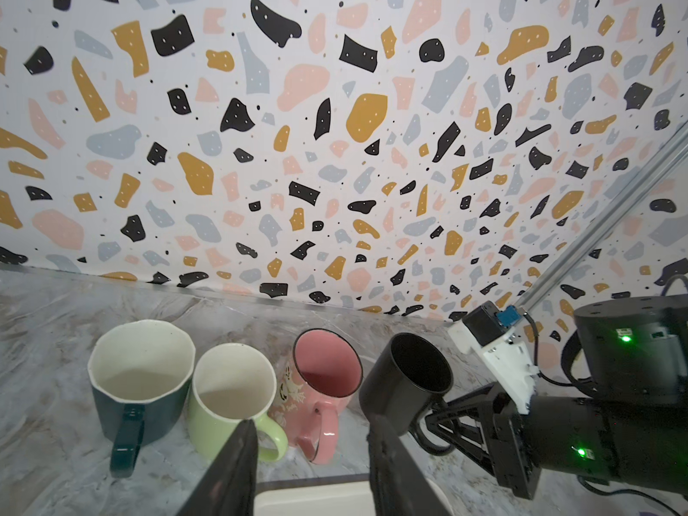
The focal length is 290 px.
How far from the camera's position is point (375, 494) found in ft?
0.272

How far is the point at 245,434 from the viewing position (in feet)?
0.263

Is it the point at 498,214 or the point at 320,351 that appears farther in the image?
the point at 498,214

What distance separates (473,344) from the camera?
297 mm

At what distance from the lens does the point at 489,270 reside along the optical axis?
0.726 m

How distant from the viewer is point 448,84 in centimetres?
44.9

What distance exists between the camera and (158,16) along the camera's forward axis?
0.298 metres

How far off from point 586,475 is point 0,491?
48.8 centimetres

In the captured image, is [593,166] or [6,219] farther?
[593,166]

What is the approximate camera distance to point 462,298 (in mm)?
758

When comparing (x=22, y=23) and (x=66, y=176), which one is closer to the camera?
(x=22, y=23)

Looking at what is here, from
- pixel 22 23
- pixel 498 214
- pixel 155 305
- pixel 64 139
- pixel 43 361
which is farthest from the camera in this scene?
pixel 498 214

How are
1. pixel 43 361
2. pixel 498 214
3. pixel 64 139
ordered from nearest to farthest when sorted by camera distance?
pixel 43 361 → pixel 64 139 → pixel 498 214

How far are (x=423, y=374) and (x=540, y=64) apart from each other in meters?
0.462

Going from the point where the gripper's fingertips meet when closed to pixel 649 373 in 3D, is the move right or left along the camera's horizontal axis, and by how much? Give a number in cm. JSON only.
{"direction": "right", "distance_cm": 21.4}

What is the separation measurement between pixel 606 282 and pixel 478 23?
0.609 m

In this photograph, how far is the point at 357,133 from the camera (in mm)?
445

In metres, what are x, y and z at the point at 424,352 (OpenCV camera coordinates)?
(0.104, 0.119, 0.394)

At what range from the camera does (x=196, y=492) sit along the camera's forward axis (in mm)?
60

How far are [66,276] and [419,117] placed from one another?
0.576 m

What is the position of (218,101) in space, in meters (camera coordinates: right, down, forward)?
(-0.160, -0.183, 0.358)

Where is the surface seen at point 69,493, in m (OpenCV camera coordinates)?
(-0.249, 0.200, 0.228)

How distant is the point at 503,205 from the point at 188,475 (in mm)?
664

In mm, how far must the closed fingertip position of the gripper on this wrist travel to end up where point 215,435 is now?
223

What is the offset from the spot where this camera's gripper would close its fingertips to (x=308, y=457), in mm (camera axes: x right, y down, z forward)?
(-27, 143, 205)

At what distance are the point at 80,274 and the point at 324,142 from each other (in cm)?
42.2

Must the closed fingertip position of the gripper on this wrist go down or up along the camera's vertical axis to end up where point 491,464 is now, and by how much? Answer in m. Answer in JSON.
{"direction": "down", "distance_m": 0.122}
